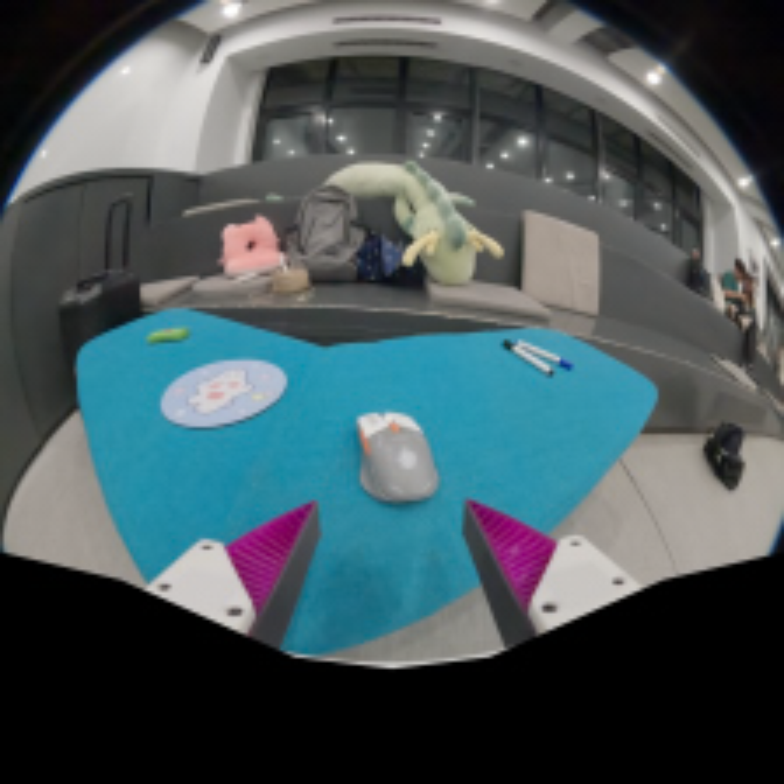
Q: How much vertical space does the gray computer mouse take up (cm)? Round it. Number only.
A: 4
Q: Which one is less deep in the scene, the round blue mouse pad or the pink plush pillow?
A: round blue mouse pad
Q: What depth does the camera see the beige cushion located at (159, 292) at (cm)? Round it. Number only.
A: 100
